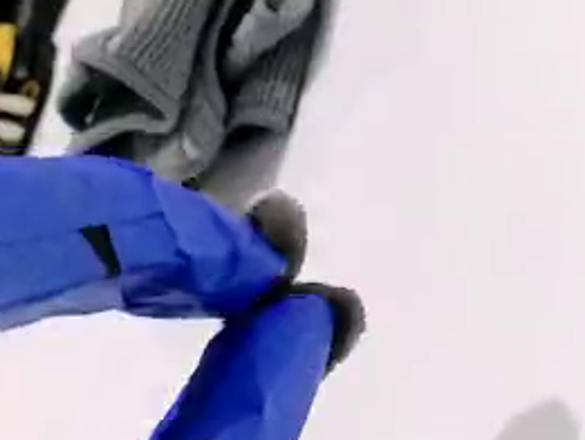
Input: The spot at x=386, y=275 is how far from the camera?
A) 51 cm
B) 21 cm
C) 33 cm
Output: B
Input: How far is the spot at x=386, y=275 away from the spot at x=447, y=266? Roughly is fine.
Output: 2 cm
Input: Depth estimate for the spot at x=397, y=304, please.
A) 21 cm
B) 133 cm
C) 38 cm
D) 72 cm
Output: A
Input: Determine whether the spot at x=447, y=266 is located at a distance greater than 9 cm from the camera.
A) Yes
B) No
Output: A
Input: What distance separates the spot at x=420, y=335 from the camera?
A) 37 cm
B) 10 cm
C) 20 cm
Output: C
